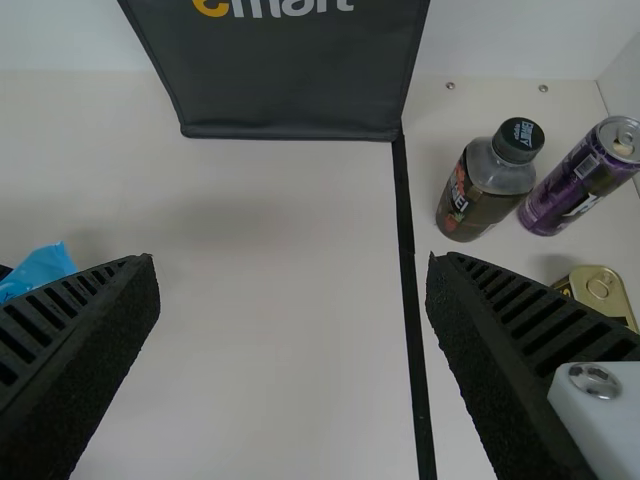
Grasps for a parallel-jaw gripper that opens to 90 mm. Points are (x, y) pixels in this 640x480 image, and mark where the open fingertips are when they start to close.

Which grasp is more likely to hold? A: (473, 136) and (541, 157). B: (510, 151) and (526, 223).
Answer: A

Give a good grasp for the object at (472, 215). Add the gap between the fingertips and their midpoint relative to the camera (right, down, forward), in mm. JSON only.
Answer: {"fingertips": [[463, 144], [549, 176]], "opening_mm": 82, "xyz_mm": [173, -74, 366]}

